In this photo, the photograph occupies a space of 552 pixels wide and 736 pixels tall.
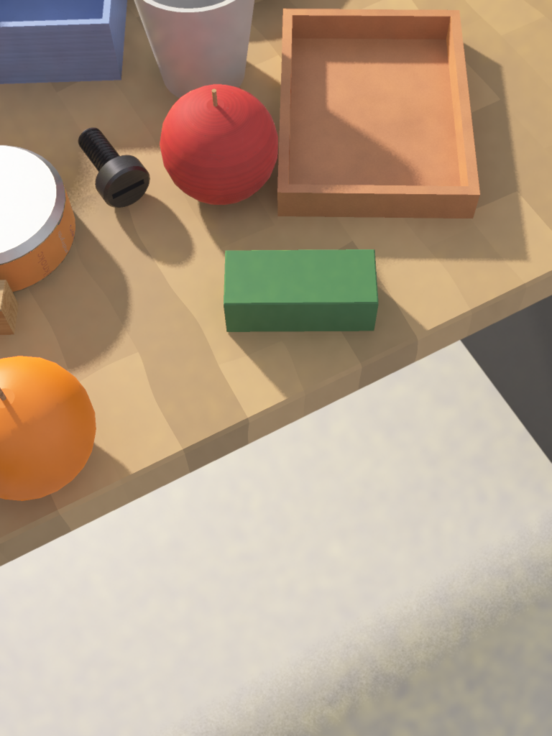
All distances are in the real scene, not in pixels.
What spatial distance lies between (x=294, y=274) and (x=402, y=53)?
0.679ft

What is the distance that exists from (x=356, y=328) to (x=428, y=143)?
141mm

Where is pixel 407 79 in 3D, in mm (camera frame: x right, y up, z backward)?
(85, 185, -556)

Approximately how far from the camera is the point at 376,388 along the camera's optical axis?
1308mm

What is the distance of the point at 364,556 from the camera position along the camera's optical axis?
118.5cm

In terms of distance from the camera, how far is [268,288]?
1.476ft

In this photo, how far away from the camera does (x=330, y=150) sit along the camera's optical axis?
0.528 meters

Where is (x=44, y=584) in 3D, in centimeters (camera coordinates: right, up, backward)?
(-31.3, -29.3, -117.2)

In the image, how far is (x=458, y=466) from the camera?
4.088ft

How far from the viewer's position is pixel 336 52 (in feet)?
1.865

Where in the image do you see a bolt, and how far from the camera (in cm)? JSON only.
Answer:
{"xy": [114, 170], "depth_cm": 48.8}

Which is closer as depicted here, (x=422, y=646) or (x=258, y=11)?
(x=258, y=11)

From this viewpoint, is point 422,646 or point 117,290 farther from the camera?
point 422,646

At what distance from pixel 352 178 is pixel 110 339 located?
174mm

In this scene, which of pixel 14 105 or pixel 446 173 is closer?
pixel 446 173

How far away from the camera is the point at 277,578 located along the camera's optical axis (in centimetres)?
117.2

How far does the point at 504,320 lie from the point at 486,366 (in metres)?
0.130

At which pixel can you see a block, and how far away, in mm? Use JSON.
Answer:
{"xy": [300, 290], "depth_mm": 449}

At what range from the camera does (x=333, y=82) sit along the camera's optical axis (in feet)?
1.823
